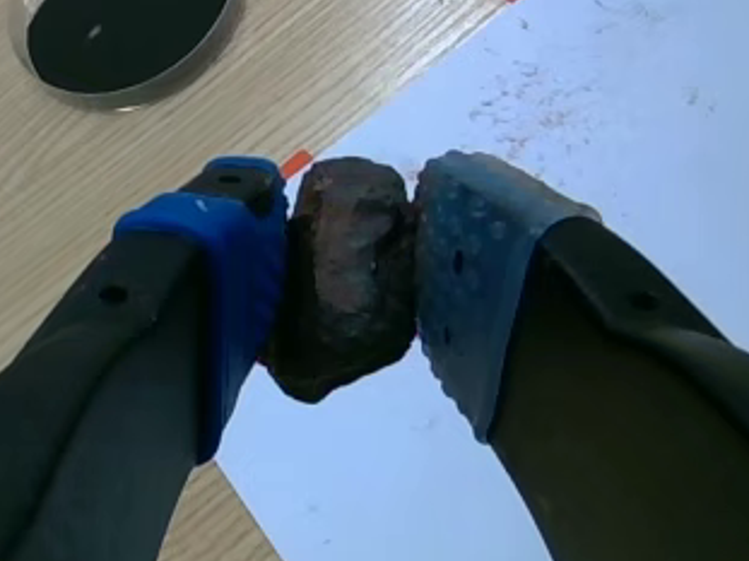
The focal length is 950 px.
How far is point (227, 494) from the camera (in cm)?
26.9
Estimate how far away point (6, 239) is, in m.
0.325
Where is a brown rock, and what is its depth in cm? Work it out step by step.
Location: (340, 299)
Endpoints: (329, 394), (374, 162)
Size in pixels = √((374 − 329)² + (394 − 162)²) = 236 px
Actual size ≈ 3.7 cm
Depth = focal length × actual size / size in pixels = 950 × 3.7 / 236 = 14.9 cm
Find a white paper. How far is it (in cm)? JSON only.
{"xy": [738, 87], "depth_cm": 27.5}
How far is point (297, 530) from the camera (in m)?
0.260
